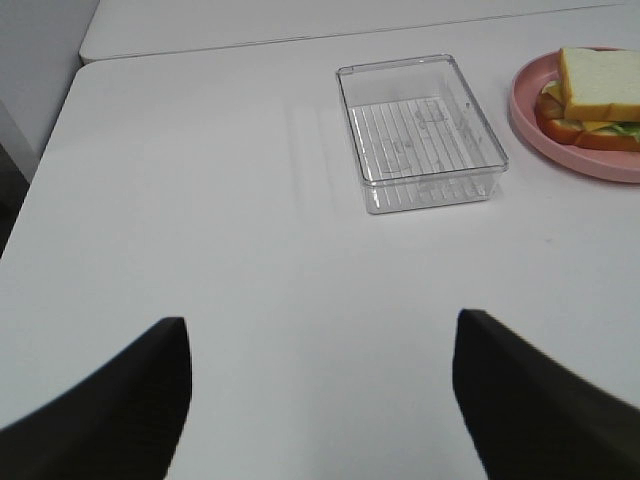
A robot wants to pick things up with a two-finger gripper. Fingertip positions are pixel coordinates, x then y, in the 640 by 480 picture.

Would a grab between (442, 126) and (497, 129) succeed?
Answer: Yes

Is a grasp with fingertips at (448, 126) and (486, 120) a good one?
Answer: Yes

